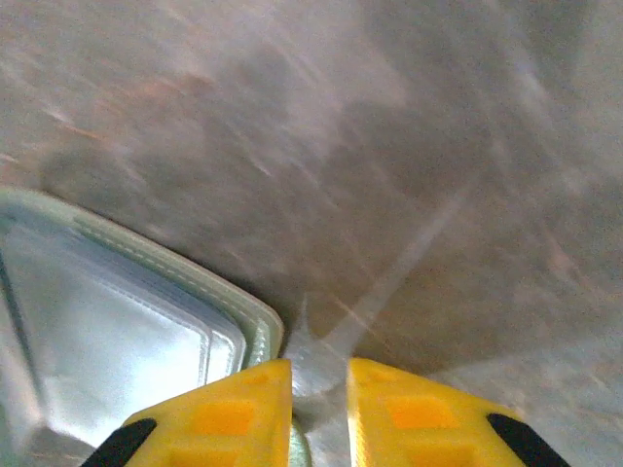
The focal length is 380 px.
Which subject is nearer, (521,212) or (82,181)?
(521,212)

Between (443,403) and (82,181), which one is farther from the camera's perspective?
(82,181)

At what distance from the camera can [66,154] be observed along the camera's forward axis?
0.087 metres

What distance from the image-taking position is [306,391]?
0.103m

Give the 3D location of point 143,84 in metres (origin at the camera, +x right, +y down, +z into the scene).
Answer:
(-0.033, -0.028, 0.072)

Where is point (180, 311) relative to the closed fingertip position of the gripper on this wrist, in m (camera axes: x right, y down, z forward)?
(-0.035, -0.014, 0.005)

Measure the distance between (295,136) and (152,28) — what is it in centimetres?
3.1

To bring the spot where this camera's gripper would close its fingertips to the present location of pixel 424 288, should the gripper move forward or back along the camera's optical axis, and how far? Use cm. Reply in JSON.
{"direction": "back", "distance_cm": 1.9}

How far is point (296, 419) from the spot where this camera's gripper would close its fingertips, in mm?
28

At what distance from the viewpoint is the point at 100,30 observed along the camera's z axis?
0.226 ft

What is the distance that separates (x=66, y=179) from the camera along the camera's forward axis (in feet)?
0.299

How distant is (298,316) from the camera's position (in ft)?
0.294

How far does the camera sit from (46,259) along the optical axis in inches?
4.21

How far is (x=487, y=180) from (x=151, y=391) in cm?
11.6

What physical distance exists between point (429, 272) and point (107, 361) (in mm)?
106

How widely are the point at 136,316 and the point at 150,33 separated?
7.3cm

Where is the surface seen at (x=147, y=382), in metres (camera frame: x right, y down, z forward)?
(-0.053, 0.048, 0.118)

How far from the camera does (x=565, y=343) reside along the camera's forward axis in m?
0.071

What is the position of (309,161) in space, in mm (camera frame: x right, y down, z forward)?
(-1, -13, 69)

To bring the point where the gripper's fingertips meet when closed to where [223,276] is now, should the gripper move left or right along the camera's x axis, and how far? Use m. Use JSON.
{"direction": "left", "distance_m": 0.022}

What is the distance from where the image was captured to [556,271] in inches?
2.54

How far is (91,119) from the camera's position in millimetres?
80

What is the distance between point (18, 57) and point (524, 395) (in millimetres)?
127

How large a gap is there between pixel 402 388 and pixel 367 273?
23 mm
